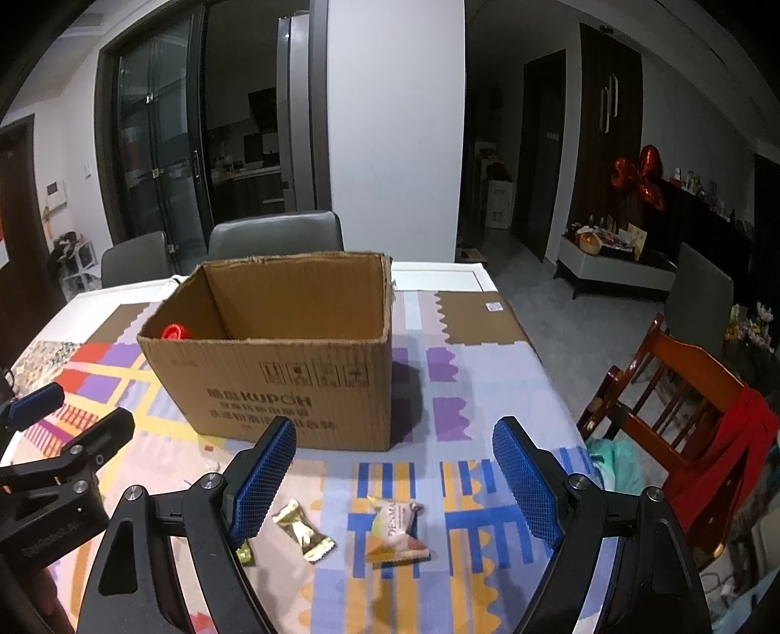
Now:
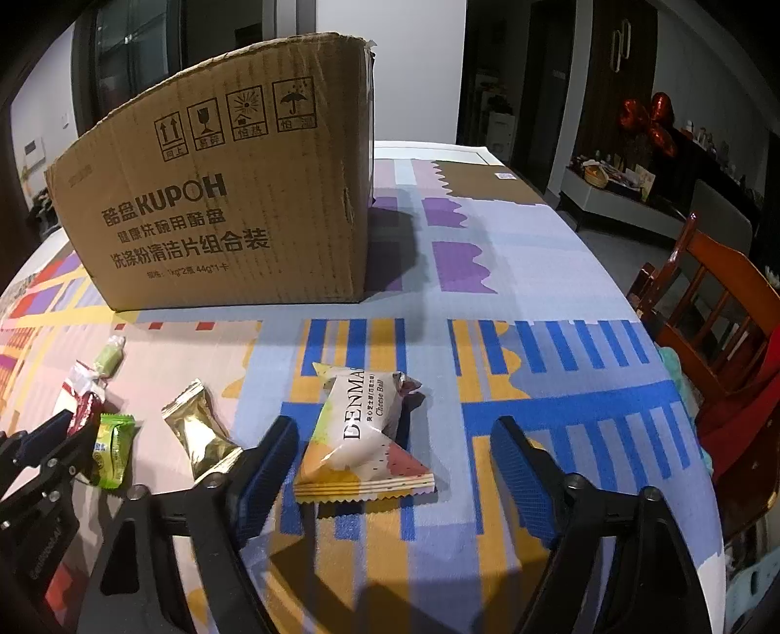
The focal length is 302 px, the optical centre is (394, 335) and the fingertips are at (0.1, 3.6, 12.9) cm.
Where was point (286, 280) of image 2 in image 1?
[343, 442]
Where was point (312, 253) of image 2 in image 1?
[361, 433]
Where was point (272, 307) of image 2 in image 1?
[332, 452]
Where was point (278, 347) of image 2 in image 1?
[340, 480]
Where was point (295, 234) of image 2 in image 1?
[352, 426]
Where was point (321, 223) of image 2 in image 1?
[368, 422]
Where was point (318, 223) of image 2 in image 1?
[366, 422]
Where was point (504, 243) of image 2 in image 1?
[483, 393]
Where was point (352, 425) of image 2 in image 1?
[392, 530]
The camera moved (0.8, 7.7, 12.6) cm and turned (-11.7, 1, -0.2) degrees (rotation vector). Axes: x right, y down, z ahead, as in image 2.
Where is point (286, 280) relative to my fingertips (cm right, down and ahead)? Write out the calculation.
Match in image 1: (343, 442)
Lens distortion: too large to triangulate
Depth ~ 16.5 cm
Right of the camera ~ -6.3 cm
Down from the camera ~ -3.2 cm
Offset = (right, down, depth) - fingertips = (-6.3, -3.2, 16.5) - (0.1, 3.6, 12.9) = (-6.4, -6.8, 3.6) cm
If I closed now, would that point be between the fingertips? no
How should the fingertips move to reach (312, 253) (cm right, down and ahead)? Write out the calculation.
Match in image 1: (361, 433)
Lens distortion: too large to triangulate
Depth ~ 15.1 cm
Right of the camera ~ -4.4 cm
Down from the camera ~ -4.4 cm
Offset = (right, down, depth) - fingertips = (-4.4, -4.4, 15.1) - (0.1, 3.6, 12.9) = (-4.5, -8.0, 2.2) cm
If I closed now, would that point be between the fingertips? no
